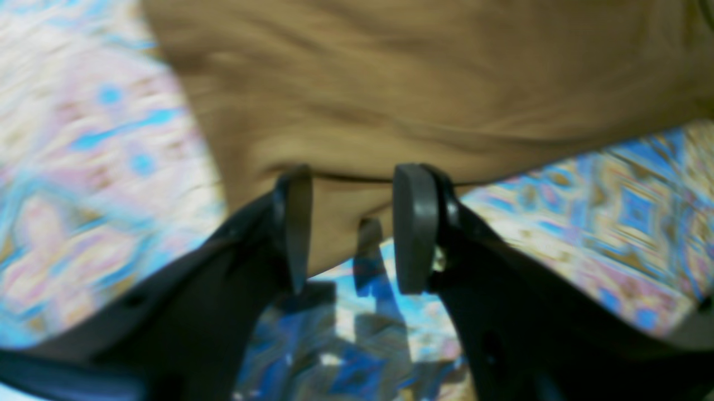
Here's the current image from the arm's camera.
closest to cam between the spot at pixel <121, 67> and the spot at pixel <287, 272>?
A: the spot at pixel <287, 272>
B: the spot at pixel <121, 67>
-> A
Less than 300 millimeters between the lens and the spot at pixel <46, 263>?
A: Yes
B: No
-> A
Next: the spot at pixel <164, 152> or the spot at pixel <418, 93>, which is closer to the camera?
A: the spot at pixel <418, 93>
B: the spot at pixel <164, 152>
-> B
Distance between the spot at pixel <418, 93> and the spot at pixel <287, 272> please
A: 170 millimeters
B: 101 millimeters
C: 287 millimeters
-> A
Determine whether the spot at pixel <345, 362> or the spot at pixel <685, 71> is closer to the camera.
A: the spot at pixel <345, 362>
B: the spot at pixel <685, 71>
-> A
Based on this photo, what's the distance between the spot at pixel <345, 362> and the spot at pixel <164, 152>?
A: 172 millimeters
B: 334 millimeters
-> A
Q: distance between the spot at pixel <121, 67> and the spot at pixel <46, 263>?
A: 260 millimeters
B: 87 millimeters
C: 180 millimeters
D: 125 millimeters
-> D
